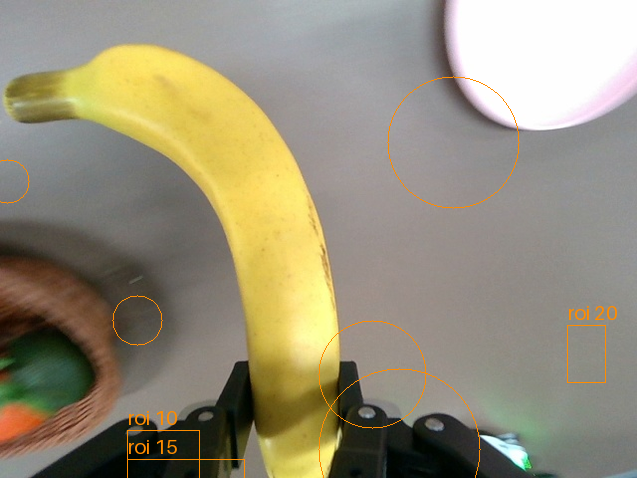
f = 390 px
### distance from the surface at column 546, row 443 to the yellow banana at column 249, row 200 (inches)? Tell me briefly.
Straight line: 28.3 in.

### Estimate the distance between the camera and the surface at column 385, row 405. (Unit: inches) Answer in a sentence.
The camera is 21.1 in from the surface at column 385, row 405.

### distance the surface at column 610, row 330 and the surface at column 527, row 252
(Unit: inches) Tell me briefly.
Straight line: 7.8 in.

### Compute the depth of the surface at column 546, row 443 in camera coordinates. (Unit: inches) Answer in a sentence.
It's about 24.4 in away.

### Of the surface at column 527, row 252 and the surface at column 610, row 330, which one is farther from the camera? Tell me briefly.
Probably the surface at column 610, row 330.

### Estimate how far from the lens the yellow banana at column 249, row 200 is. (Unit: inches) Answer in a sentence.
That's 4.8 in.

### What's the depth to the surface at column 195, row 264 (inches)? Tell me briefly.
Looks like 15.9 in.

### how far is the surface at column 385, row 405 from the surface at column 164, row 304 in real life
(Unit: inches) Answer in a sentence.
My estimate is 12.9 in.

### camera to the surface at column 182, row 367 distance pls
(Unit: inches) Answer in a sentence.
I'd say 18.5 in.

